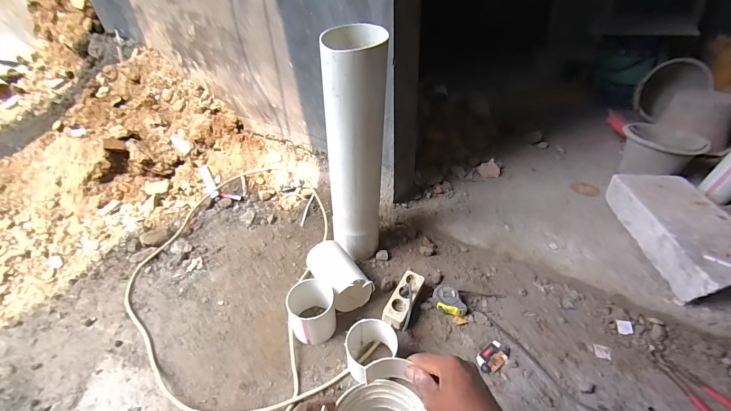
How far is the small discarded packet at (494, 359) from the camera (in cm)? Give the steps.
Endpoints: (480, 371), (506, 346)
True span ≈ 8.5 cm
Span in the image = √((506 − 480)² + (371 − 346)²) = 36 px
Focal length ≈ 350 px
Distance from the camera = focal length × true span / span in the image = 350 × 8.5 / 36 = 82.6 cm
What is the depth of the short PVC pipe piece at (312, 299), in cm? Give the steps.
Endpoints: (312, 278), (312, 345)
True span ≈ 17.0 cm
Span in the image = 345 − 278 = 67 px
Distance from the camera = focal length × true span / span in the image = 350 × 17.0 / 67 = 88.8 cm
